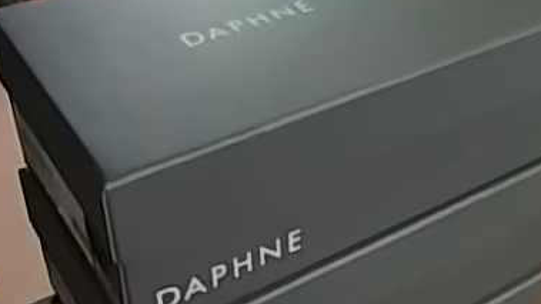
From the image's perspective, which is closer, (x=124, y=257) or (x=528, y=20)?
(x=124, y=257)

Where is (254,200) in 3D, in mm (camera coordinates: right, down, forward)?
(-7, 21, 366)

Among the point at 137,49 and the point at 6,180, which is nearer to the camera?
the point at 137,49

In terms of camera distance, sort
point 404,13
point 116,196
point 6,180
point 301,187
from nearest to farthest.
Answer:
point 116,196
point 301,187
point 404,13
point 6,180

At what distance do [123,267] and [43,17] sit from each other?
0.148 meters

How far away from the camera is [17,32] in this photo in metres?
0.420

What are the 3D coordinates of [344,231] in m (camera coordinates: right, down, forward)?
(0.037, 0.039, 0.412)

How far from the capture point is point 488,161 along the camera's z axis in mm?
443

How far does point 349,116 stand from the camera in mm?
369

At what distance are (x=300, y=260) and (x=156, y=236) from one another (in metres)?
0.090

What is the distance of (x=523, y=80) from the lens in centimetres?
41.2

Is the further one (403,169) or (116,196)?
(403,169)

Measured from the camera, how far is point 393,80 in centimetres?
37.4

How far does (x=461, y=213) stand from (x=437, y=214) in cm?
1.3

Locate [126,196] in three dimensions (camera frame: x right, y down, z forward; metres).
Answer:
(-0.054, 0.016, 0.322)

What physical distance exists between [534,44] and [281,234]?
15.7 cm

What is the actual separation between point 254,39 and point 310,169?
2.80 inches

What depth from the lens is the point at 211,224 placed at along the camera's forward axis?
1.171 feet

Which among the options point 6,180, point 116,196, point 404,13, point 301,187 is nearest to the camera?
point 116,196

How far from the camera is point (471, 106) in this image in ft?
1.324

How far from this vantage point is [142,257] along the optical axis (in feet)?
1.115

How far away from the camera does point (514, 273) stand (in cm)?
51.6

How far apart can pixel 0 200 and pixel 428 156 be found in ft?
1.926
